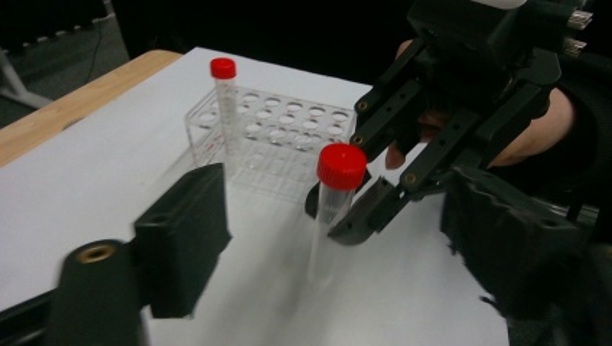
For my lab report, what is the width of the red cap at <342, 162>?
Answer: Roughly 0.021 meters
